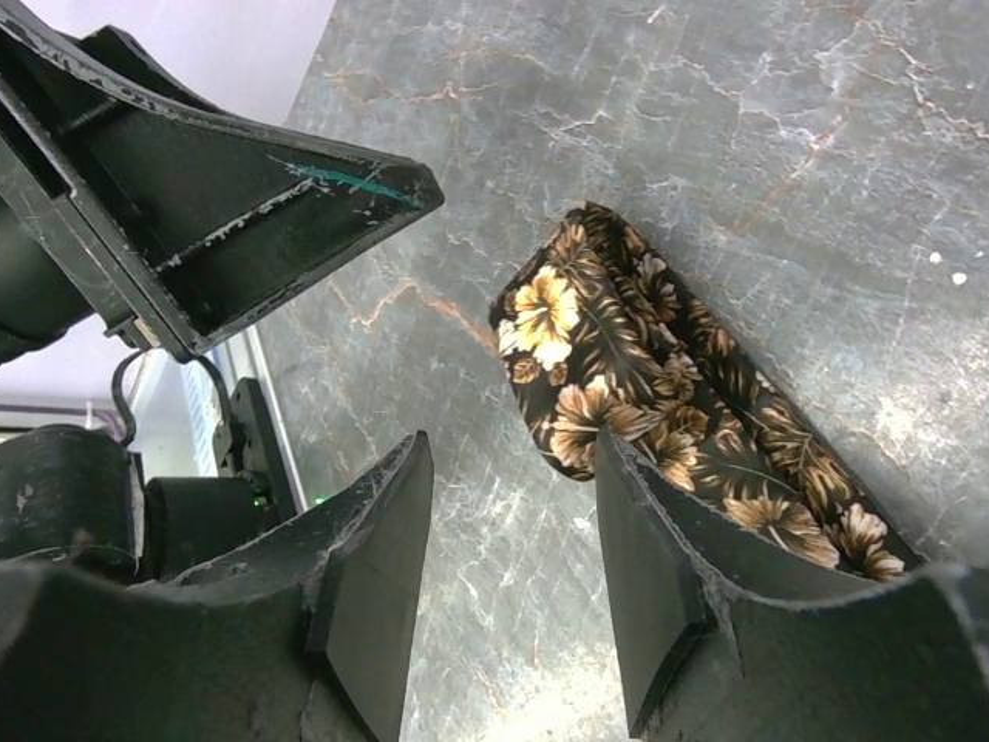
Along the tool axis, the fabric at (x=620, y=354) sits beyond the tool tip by 3.1 cm.
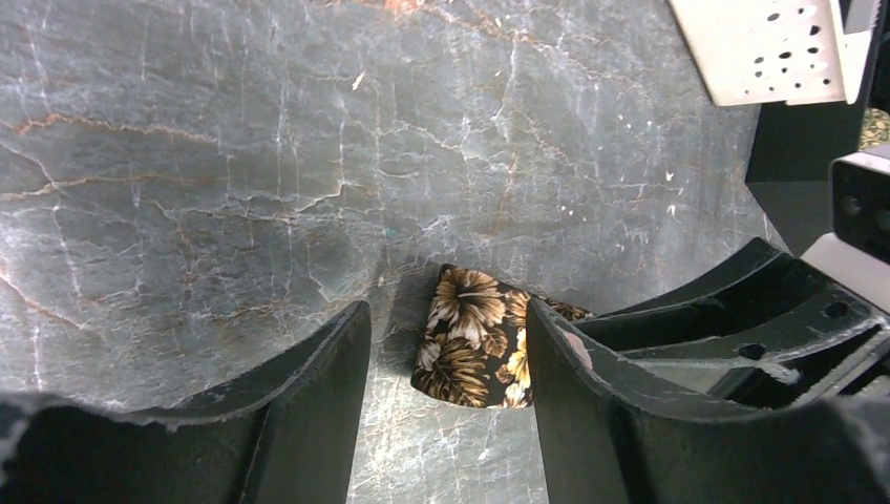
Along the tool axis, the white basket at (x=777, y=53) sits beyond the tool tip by 20.0 cm.
